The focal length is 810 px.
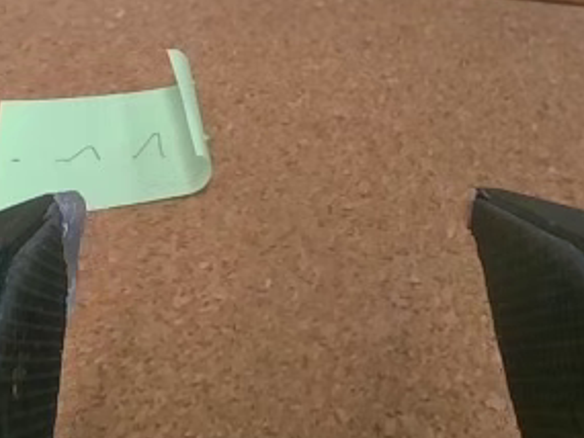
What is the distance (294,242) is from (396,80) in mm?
71

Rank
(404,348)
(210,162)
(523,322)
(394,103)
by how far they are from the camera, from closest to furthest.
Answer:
(523,322)
(404,348)
(210,162)
(394,103)

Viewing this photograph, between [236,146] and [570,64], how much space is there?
104 millimetres

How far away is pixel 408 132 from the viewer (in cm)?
22.8

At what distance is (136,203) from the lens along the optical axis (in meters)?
0.212

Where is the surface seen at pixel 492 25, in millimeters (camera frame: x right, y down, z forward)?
(64, -63, 262)

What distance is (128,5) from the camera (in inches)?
11.09

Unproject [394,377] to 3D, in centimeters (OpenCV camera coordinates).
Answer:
(2.1, 3.3, 17.6)

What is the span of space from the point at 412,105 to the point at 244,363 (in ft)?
0.319

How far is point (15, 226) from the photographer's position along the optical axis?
0.088m

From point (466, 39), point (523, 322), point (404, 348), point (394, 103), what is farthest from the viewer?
point (466, 39)

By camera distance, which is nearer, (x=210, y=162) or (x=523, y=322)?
(x=523, y=322)

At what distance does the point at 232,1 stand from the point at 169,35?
0.029 m

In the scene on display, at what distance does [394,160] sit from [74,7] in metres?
0.137

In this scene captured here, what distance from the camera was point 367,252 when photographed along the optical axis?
0.199m

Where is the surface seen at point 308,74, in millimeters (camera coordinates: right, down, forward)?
(5, -45, 248)

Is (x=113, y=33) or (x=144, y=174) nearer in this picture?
(x=144, y=174)

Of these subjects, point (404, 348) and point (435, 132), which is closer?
point (404, 348)

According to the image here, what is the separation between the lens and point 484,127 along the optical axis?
229 millimetres

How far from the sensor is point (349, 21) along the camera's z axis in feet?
0.878

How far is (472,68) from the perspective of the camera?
0.247 metres

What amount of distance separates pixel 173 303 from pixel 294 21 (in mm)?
121

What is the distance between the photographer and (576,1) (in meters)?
0.270
